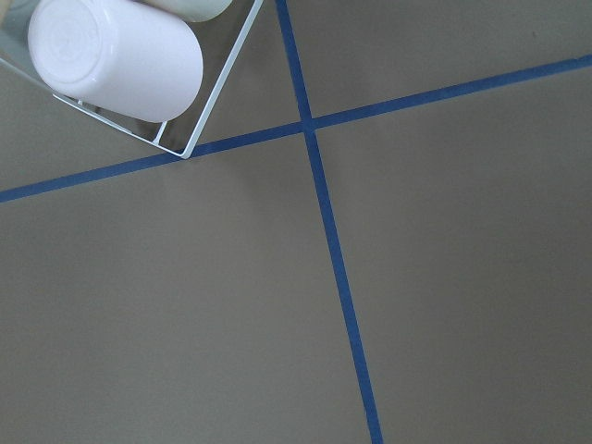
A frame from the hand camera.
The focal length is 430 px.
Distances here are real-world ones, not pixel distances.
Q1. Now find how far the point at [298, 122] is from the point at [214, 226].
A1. 0.118 metres.

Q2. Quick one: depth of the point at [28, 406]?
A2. 0.392 metres.

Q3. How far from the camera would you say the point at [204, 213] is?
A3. 0.384 metres.

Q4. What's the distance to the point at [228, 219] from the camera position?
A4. 0.383 metres.

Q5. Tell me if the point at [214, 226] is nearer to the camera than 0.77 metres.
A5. Yes.

